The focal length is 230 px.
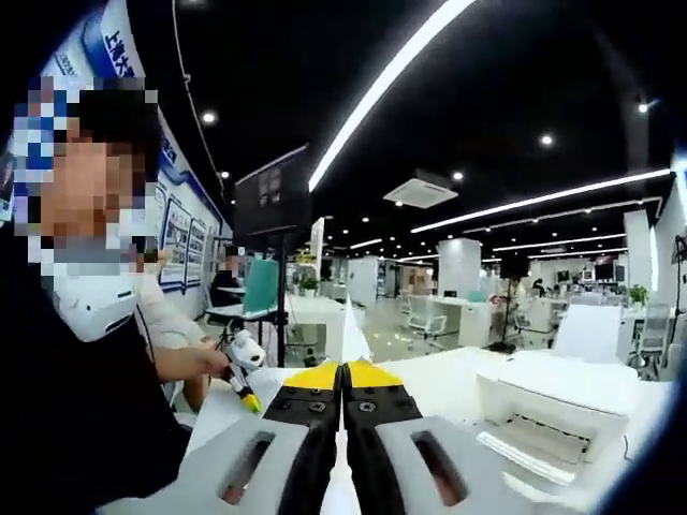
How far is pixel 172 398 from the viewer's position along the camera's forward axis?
66.4cm

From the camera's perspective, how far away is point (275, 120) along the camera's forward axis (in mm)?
2308

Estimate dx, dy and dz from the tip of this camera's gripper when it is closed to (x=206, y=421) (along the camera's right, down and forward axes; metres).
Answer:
(-0.303, 0.289, 0.199)

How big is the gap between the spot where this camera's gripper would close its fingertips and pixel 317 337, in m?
2.382

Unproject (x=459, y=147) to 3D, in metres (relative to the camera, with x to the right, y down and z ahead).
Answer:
(1.530, -1.481, 2.388)

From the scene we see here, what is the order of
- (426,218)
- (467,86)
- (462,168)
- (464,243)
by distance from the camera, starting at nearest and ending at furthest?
(467,86) → (462,168) → (426,218) → (464,243)

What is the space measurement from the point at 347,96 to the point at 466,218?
3616 millimetres

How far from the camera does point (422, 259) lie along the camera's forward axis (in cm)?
546.5

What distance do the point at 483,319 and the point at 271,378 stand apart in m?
3.543

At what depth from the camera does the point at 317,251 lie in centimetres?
379.4

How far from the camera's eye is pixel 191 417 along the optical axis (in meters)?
0.389

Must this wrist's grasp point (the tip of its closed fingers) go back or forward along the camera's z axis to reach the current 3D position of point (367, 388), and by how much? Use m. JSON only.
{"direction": "back", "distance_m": 0.045}

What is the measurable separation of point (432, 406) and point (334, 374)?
56.6cm

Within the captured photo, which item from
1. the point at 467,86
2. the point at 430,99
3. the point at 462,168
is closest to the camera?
the point at 467,86

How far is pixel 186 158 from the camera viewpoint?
2.322 m

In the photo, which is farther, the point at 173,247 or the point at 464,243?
the point at 464,243

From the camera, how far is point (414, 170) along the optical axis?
2.850 meters

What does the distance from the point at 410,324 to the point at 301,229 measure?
314.9cm

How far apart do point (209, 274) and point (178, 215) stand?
7.113ft

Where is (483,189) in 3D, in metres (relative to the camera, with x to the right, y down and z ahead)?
(2.478, -1.260, 3.270)

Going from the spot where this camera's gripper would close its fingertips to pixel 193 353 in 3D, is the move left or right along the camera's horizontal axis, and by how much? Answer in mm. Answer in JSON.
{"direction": "left", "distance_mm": 381}

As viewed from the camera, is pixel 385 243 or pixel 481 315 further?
pixel 385 243

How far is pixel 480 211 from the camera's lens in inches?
153.40

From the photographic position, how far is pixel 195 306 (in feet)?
11.474

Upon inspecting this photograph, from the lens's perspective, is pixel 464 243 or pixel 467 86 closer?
pixel 467 86

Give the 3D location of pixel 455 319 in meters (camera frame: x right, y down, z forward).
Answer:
(1.972, 1.017, 3.502)

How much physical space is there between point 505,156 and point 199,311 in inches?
225.99
